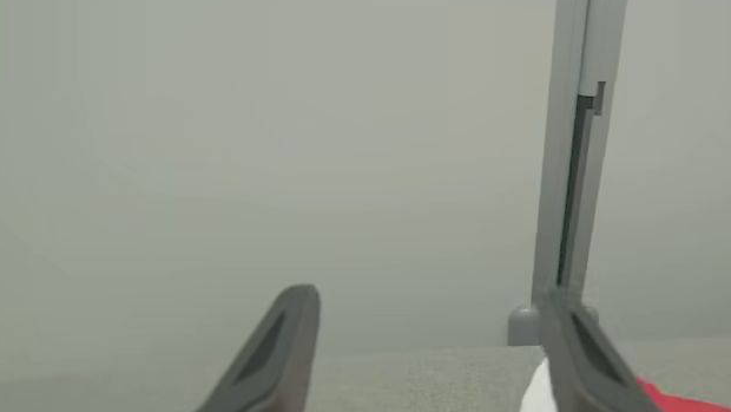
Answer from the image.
more distant of pixel 598,410 / pixel 122,95 = pixel 122,95
lens-to-pixel 131,178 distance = 0.627 m
pixel 659,318 depth (from camera) = 0.658 m
depth order pixel 492,319 vs pixel 455,20 - farther = pixel 492,319
